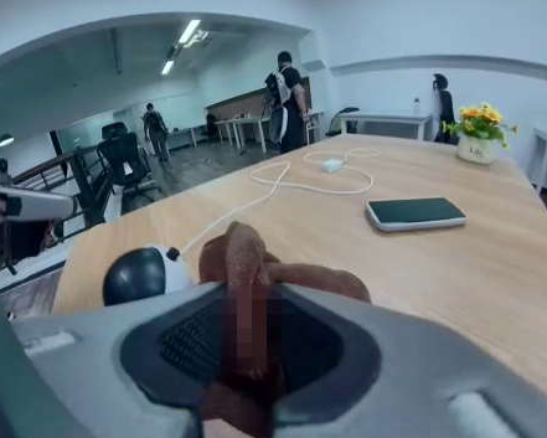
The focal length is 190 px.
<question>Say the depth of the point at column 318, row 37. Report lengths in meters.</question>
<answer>~2.08 m</answer>
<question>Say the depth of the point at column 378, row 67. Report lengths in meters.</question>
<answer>~1.99 m</answer>
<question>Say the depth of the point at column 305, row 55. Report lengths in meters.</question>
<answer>~2.36 m</answer>
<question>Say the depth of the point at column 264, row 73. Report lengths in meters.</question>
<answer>~3.38 m</answer>
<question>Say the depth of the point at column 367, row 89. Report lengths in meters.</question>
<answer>~2.30 m</answer>
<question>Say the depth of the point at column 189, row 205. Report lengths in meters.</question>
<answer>~0.41 m</answer>
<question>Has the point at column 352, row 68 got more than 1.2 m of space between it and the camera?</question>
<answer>Yes</answer>
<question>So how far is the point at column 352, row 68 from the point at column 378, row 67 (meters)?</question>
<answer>~0.42 m</answer>
